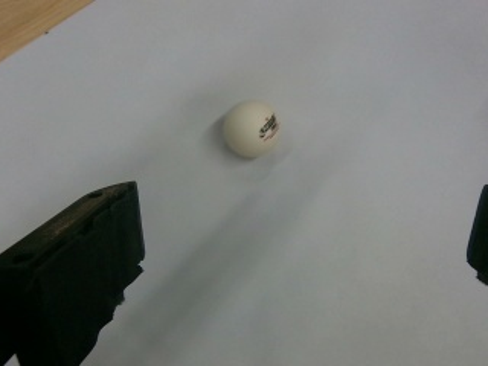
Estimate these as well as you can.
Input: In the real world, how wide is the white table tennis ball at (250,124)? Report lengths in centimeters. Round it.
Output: 4 centimeters, roughly.
